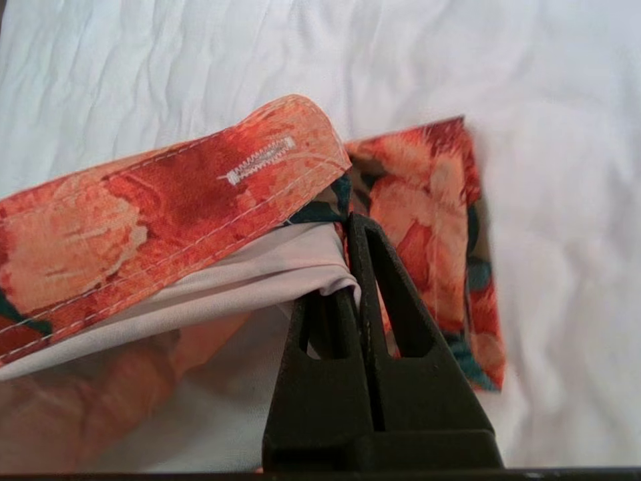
- Between the spot at (596,437) and the spot at (457,166), what's the distance? Use cm.
- 14 cm
- How far is the spot at (553,104) from the spot at (511,31)? Use cm.
- 5 cm
- what depth is the spot at (511,31) at
Use cm.
- 22 cm
